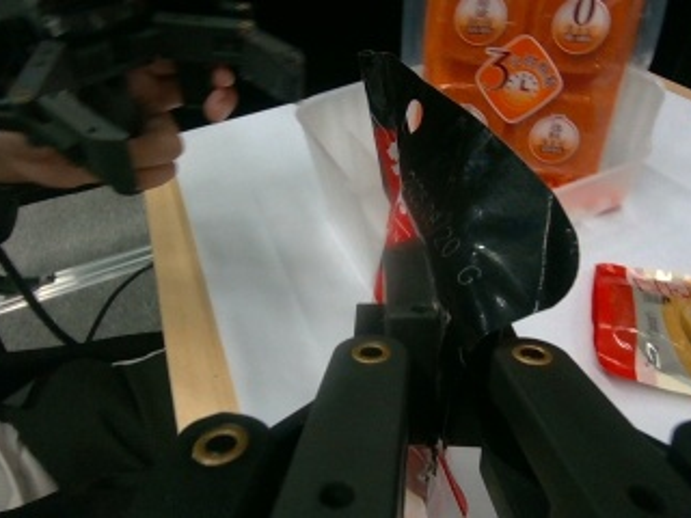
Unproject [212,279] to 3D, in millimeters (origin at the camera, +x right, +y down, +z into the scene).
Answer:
(-99, 15, 360)

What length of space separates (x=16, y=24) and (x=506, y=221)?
0.229 metres

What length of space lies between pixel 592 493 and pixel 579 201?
1.042ft

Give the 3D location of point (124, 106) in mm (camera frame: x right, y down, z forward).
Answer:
(-112, -77, 245)

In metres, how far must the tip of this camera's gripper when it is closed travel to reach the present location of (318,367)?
0.194

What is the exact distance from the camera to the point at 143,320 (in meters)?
1.253

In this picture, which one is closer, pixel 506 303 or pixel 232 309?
pixel 506 303

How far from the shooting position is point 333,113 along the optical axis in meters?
0.365

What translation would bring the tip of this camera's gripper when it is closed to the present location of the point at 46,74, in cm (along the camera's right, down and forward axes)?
(-13.1, -7.7, 7.5)

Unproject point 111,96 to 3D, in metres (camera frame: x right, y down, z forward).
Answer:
(-0.113, -0.079, 0.234)

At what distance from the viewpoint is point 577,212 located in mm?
335

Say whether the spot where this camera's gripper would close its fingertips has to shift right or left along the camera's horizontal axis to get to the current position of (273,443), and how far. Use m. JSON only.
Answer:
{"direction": "left", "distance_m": 0.025}

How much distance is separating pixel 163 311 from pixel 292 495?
13.34 inches

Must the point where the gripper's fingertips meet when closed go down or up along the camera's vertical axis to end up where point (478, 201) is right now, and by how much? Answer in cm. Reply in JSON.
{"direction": "up", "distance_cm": 1.8}

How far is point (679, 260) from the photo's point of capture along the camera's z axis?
1.018 feet

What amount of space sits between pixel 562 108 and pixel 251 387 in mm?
294

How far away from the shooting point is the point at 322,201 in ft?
1.353

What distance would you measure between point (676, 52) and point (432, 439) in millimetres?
1665

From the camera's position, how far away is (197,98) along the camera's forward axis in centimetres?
26.3

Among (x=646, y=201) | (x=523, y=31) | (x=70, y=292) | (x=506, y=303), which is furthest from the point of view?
(x=70, y=292)

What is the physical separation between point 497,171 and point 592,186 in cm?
26.4

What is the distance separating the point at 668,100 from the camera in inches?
18.05

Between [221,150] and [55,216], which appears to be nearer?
[221,150]

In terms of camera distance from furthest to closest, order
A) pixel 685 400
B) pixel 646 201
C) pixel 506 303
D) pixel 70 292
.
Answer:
pixel 70 292 > pixel 646 201 > pixel 685 400 > pixel 506 303

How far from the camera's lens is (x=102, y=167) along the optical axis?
0.174m

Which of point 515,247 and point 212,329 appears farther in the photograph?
point 212,329

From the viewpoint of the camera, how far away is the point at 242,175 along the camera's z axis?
0.458m
